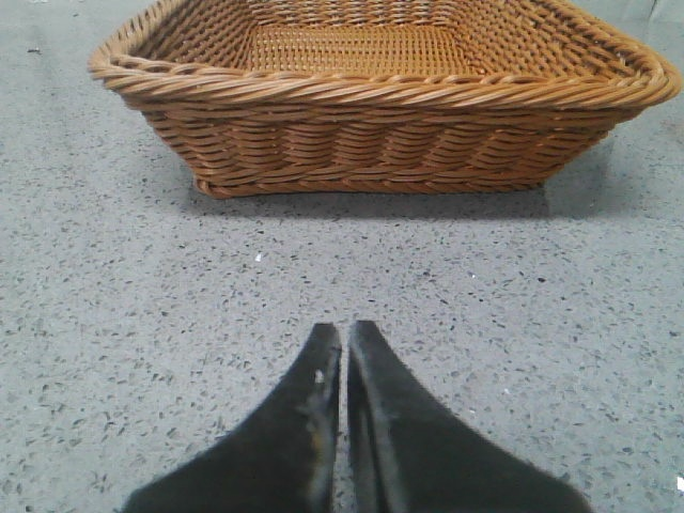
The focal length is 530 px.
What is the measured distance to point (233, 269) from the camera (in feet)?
0.690

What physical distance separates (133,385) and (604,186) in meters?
0.238

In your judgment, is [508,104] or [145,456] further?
[508,104]

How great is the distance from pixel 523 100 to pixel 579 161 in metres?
0.120

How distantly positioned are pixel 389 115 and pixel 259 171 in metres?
0.067

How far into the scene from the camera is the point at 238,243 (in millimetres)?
225

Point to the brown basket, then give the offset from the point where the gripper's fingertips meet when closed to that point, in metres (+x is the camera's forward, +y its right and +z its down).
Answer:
(374,140), offset (0.108, 0.014, -0.073)

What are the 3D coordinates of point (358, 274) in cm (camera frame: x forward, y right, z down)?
(21.0, 0.6, 1.6)

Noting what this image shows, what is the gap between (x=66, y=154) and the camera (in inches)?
11.31

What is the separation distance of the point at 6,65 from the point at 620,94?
421mm

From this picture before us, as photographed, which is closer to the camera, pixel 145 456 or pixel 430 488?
pixel 430 488

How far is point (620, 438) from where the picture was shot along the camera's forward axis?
153 millimetres

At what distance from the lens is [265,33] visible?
446 mm

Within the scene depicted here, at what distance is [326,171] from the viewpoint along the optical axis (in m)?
0.241

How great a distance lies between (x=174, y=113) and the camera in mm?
205

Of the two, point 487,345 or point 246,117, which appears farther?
point 246,117

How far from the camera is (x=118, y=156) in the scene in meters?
0.286

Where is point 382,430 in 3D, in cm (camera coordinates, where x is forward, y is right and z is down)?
(6.9, 0.5, 2.5)
